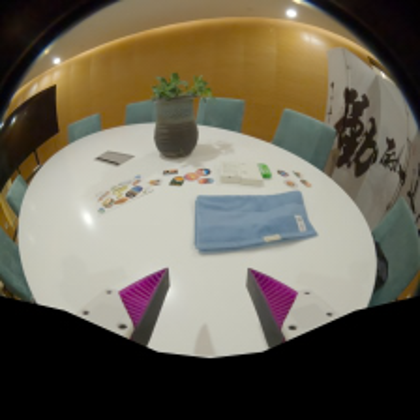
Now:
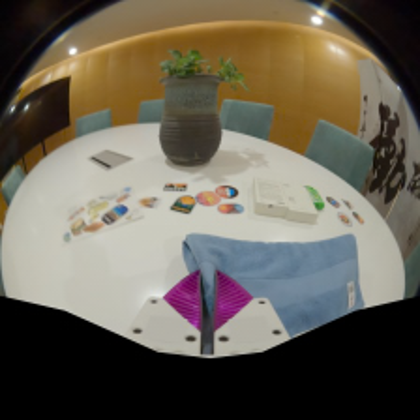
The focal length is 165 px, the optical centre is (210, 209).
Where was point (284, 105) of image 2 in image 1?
[258, 96]
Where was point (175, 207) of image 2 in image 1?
[172, 183]
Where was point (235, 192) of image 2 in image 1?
[208, 171]
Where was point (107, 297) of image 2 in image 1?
[139, 231]
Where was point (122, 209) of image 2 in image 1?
[138, 188]
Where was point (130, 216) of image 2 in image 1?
[145, 191]
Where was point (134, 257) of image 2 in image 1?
[152, 210]
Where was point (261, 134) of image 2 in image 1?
[234, 125]
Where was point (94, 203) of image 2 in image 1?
[116, 187]
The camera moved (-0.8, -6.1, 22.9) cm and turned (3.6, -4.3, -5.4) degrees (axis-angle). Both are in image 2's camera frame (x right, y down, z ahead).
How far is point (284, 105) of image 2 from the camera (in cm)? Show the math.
In image 1: (258, 96)
Lens distortion: too large to triangulate
Depth ≈ 184.0 cm
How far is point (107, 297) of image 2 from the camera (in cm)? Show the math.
In image 1: (139, 231)
Lens distortion: too large to triangulate
Depth ≈ 17.9 cm
